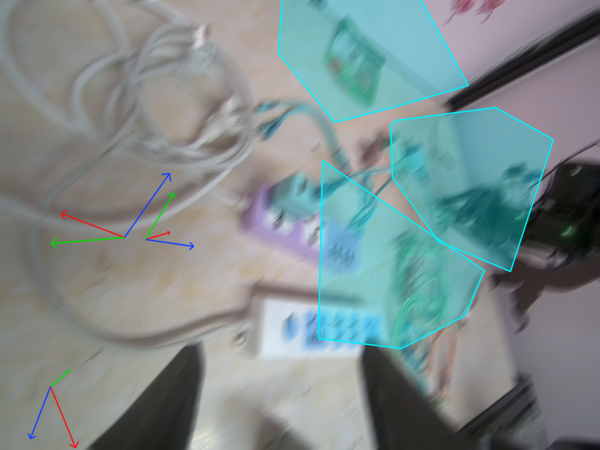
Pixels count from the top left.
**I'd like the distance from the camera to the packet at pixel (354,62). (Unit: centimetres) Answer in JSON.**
{"estimate_cm": 48.8}

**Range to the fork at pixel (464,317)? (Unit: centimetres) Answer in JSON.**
{"estimate_cm": 54.2}

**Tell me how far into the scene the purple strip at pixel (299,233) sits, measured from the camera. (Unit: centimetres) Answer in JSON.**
{"estimate_cm": 28.3}

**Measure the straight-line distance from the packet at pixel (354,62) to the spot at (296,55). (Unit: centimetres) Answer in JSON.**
{"estimate_cm": 15.2}

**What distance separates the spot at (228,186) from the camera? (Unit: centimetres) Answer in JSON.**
{"estimate_cm": 27.2}

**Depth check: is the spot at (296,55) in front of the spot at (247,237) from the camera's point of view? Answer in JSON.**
{"estimate": false}

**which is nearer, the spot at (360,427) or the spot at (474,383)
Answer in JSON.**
{"estimate": "spot at (360,427)"}

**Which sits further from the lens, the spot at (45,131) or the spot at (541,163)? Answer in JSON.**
{"estimate": "spot at (541,163)"}

